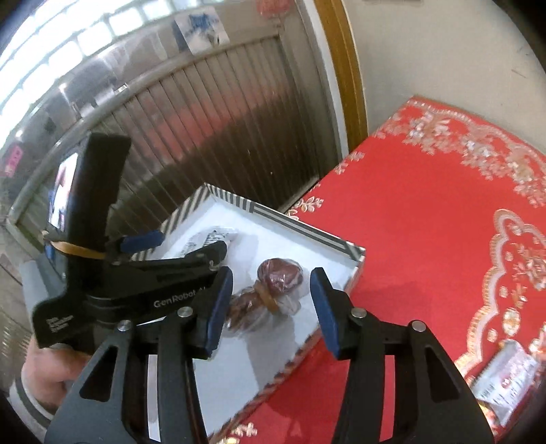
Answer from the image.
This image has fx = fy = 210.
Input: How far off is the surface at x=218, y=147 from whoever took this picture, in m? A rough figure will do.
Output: Its depth is about 0.36 m.
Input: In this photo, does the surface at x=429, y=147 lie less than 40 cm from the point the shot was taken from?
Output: Yes.
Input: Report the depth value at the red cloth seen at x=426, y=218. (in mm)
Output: Approximately 175 mm.
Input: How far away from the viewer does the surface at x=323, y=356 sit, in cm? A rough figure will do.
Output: It's roughly 13 cm from the lens.
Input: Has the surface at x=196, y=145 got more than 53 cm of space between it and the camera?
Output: No.
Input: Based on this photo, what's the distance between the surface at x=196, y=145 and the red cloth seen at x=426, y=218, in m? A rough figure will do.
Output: roughly 0.35 m
